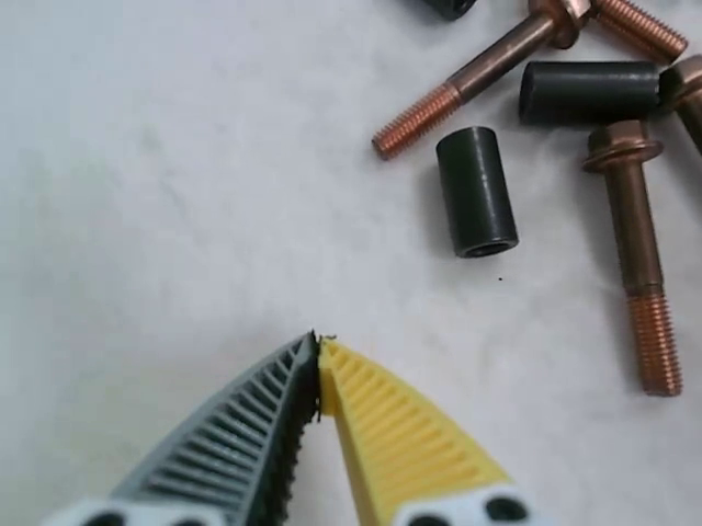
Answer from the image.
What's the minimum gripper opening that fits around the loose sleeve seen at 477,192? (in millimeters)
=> I'd estimate 18 mm.
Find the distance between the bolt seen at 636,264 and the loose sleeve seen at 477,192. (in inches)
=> It's about 1.9 in.
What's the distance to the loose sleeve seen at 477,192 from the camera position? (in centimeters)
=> Maybe 14.0 cm.
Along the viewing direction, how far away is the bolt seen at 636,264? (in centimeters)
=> 13.7 cm or so.
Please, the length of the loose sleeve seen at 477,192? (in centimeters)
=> Estimated 3.7 cm.
